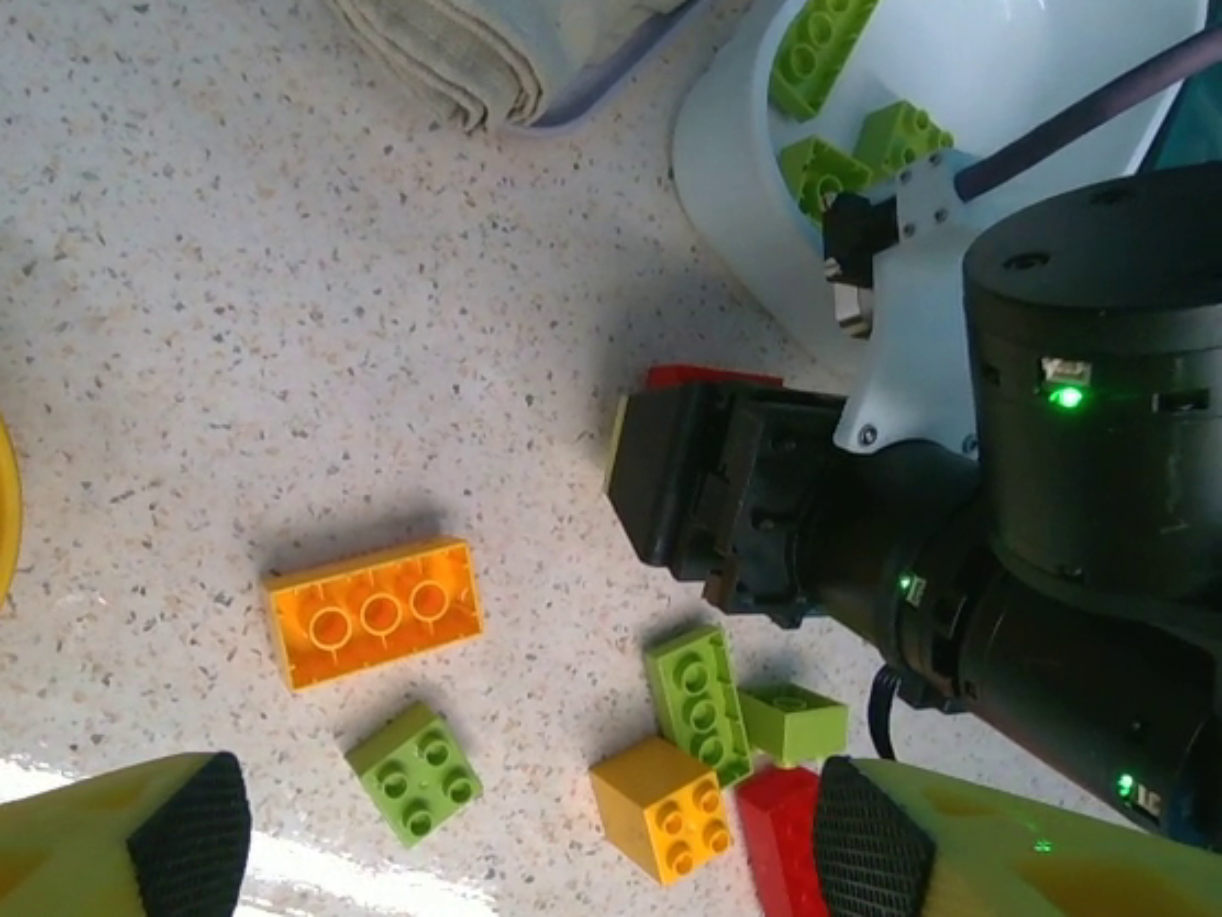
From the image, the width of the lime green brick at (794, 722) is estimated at four centimetres.
